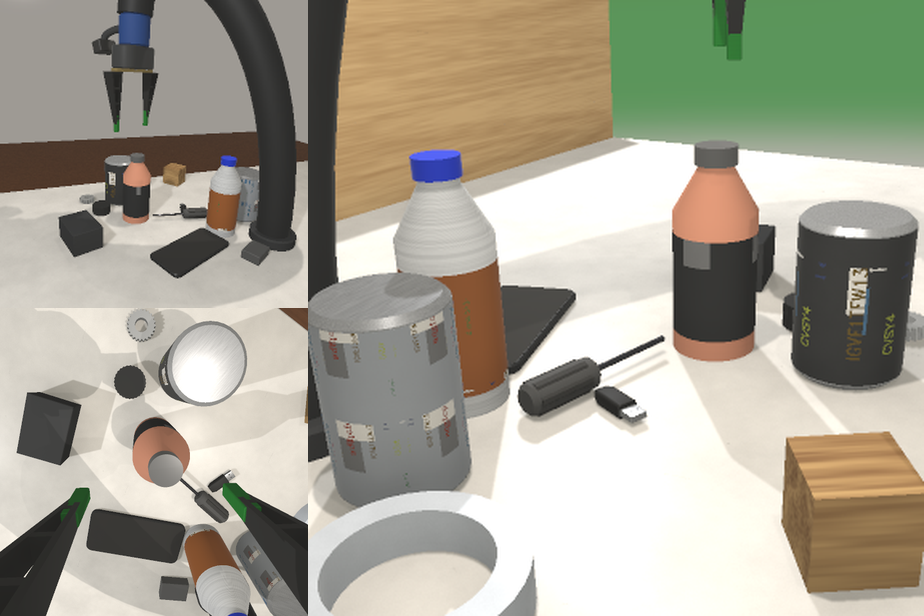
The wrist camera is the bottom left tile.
Prompt: Between the can at (204, 364) and the cap at (129, 382), what's closest to the camera?
Response: It looks like the can is nearer.

Prompt: Which is at a greater distance from the camera, the spot at pixel (154, 536) or the gear at (141, 317)?
Response: The spot at pixel (154, 536) is further away.

Prompt: Judging by depth only, is the box at (47, 427) nearer to the viewer than the plug at (220, 480)? Reply YES or NO.
Response: YES.

Prompt: What's the distance to the screwdriver at (209, 504) from the camera position? Give it in cm.
Response: Maybe 36.4 cm.

Prompt: distance from camera to the bottle at (160, 448)? Give it in cm.
Response: 22.7 cm or so.

Prompt: Identify whichever of the spot at pixel (123, 580) and the spot at pixel (16, 486) lies farther from the camera.
Response: It's the spot at pixel (123, 580).

Prompt: Which object, the spot at pixel (125, 569) or the spot at pixel (103, 324), has more distance to the camera?
Response: The spot at pixel (125, 569) is more distant.

Prompt: Find the depth of the spot at pixel (197, 507). Give it in cm.
Response: The camera is 39.0 cm from the spot at pixel (197, 507).

